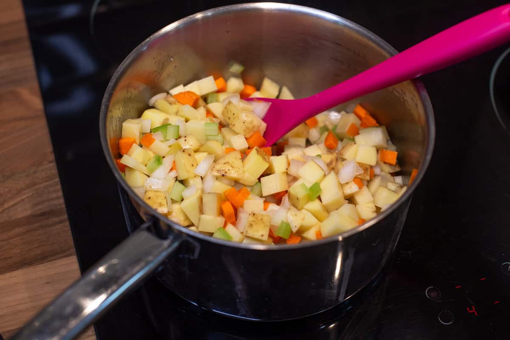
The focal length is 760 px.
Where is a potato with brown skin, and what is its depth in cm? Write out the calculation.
Pixel: (240, 120)
Edges: (223, 108), (257, 130)
Apparent span = √((257 - 223)² + (130 - 108)²) = 40 px
Real span ≈ 2.6 cm
Depth = focal length × real span / apparent span = 760 × 2.6 / 40 = 49.4 cm
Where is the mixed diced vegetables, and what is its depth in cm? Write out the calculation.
Pixel: (251, 174)
Edges: (119, 144), (406, 187)
Apparent span = √((406 - 119)² + (187 - 144)²) = 290 px
Real span ≈ 18.3 cm
Depth = focal length × real span / apparent span = 760 × 18.3 / 290 = 48.0 cm
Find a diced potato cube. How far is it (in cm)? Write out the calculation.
Pixel: (331, 192)
Edges: (329, 173), (333, 209)
Apparent span = √((333 - 329)² + (209 - 173)²) = 36 px
Real span ≈ 2.3 cm
Depth = focal length × real span / apparent span = 760 × 2.3 / 36 = 48.6 cm
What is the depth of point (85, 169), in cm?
51.3
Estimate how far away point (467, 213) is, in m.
0.49
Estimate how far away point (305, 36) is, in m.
0.51
